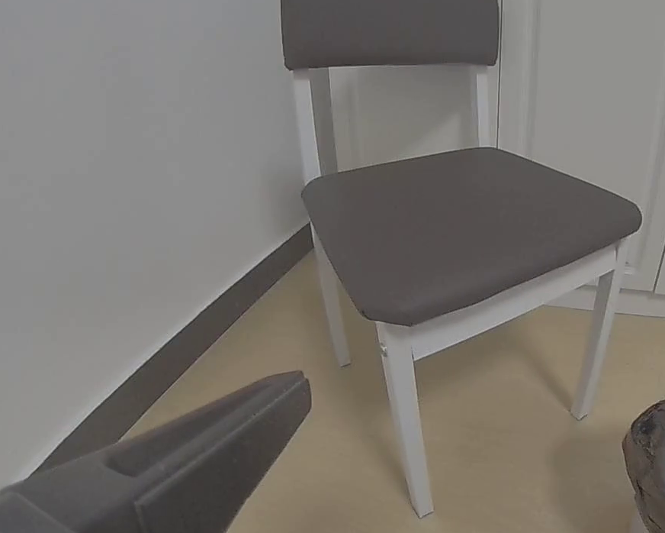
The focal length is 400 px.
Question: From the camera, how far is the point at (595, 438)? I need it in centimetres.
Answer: 58.5cm.

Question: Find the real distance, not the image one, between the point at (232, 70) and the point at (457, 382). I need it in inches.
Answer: 33.5in.

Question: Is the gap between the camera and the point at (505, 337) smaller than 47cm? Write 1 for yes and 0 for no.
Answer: 0

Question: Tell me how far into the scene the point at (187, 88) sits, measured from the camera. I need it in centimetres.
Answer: 80.7cm.

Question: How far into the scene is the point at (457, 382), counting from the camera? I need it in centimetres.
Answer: 78.2cm.

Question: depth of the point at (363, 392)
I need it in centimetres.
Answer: 81.6cm.

